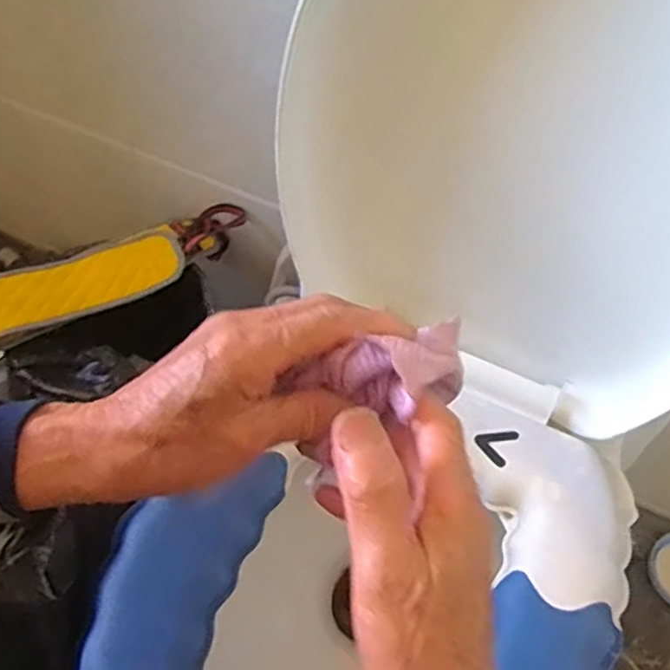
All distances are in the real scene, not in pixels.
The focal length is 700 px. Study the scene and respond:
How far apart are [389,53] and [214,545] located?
1.241ft

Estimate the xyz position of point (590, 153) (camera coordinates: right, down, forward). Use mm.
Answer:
(183, -130, 486)

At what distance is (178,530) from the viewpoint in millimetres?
526

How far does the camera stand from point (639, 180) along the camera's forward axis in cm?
47.4

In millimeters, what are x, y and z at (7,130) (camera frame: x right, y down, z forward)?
(-522, -327, 1151)

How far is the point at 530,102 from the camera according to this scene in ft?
1.59

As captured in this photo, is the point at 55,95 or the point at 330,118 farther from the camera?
the point at 55,95

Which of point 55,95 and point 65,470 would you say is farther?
point 55,95

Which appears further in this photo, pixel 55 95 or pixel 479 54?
pixel 55 95

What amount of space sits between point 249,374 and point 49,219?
1.16 metres

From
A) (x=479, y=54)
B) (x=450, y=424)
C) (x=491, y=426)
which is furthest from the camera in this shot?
(x=491, y=426)

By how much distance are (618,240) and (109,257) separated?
2.010ft

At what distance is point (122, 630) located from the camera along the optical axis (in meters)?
0.48

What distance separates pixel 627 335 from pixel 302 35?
0.33 metres

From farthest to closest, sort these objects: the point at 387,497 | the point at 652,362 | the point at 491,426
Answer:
the point at 491,426 > the point at 652,362 > the point at 387,497

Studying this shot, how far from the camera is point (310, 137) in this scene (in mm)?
531

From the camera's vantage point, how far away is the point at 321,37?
1.537 ft

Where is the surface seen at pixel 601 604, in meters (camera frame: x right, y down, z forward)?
(0.195, 0.196, 0.494)

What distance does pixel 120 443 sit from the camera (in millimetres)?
297

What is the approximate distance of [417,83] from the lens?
1.630 ft

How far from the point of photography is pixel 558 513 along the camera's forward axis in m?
0.53

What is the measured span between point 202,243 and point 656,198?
0.59 m

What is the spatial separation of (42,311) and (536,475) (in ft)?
1.90
